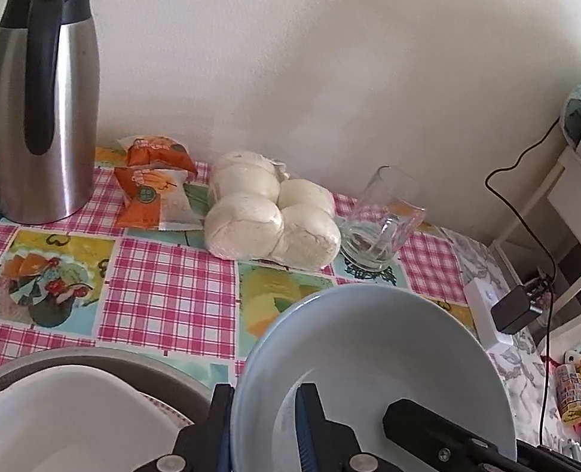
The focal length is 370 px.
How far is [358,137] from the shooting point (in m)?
0.560

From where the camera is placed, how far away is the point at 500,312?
1.479 ft

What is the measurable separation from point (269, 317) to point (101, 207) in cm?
22.8

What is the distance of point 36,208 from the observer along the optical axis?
12.45 inches

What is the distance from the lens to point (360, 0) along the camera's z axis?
408 mm

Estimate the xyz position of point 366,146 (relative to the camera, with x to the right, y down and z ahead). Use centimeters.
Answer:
(12.2, -14.6, 57.3)

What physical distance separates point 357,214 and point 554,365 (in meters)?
0.479

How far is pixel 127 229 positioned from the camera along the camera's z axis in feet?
1.200

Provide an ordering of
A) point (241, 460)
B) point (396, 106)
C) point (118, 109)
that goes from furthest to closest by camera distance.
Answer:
point (396, 106)
point (118, 109)
point (241, 460)

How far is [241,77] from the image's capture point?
470mm

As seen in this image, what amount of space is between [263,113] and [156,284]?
0.303 meters

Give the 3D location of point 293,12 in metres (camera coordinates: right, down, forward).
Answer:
(0.009, -0.293, 0.415)

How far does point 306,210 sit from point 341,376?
255 mm

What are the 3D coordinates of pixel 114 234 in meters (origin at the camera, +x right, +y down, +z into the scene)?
(-0.183, -0.007, 0.355)

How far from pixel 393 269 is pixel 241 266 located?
22.1 cm

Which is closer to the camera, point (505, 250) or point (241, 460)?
point (241, 460)

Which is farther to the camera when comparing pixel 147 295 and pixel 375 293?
pixel 147 295

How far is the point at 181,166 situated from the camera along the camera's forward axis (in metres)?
0.433

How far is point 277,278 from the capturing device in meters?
0.390

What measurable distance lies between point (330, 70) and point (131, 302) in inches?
15.53

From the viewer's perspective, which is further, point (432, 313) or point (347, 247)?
point (347, 247)

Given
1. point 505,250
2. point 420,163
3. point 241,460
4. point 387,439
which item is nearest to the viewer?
point 241,460

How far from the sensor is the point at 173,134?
510mm
